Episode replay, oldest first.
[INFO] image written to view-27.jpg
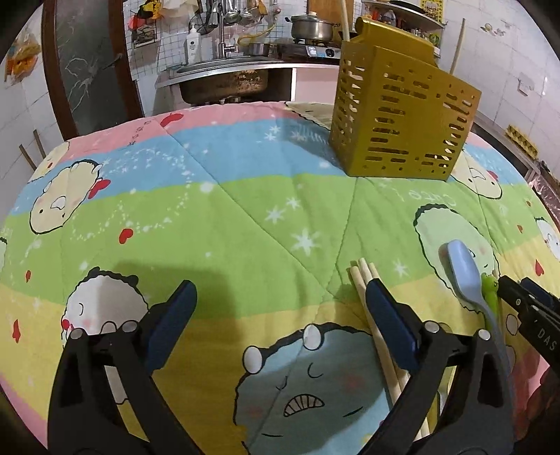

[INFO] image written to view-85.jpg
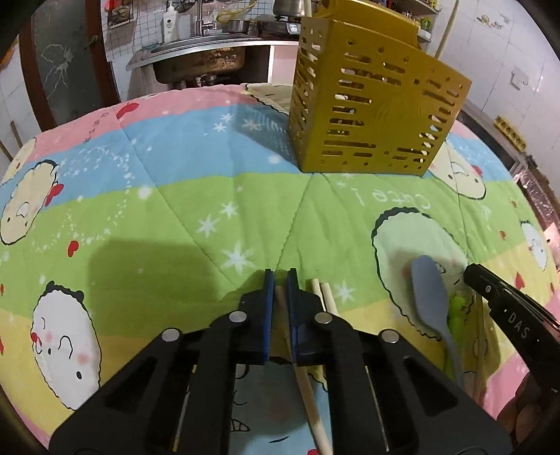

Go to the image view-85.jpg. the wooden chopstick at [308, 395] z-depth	8.3 centimetres
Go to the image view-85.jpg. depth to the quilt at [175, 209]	14.4 centimetres
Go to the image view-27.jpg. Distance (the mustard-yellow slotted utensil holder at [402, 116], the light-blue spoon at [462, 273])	14.2 centimetres
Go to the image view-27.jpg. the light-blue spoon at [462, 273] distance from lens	11.9 centimetres
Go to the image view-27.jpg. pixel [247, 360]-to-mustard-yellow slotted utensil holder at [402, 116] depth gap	5.9 centimetres
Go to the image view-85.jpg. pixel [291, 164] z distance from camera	18.4 centimetres
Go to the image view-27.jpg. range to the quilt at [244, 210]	16.3 centimetres
